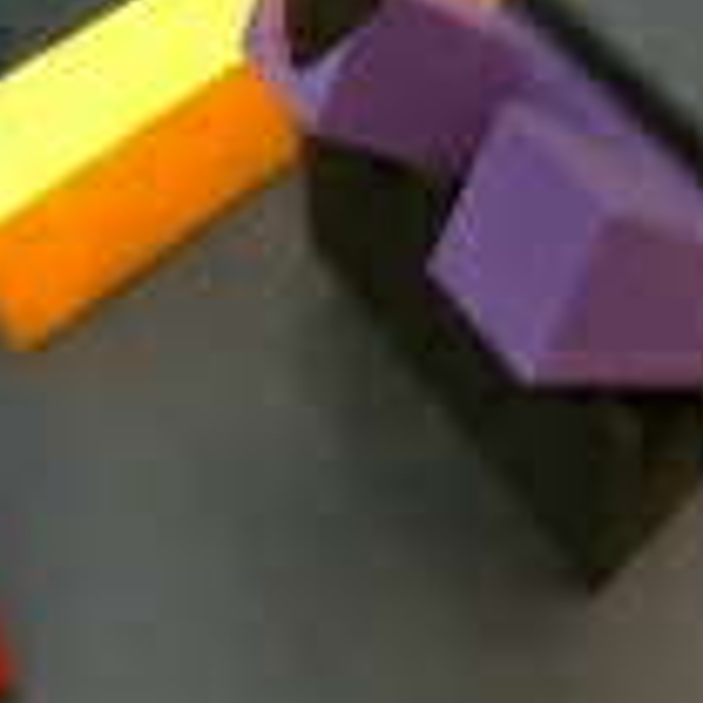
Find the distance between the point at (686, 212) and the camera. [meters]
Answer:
0.236 meters
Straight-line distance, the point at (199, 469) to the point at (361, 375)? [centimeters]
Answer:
4.8 centimeters
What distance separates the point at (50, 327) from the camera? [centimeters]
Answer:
30.8 centimeters
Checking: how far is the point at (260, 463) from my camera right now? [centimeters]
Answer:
28.5 centimeters
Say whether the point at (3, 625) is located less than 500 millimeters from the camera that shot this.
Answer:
yes
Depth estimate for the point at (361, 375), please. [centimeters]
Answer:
29.7 centimeters
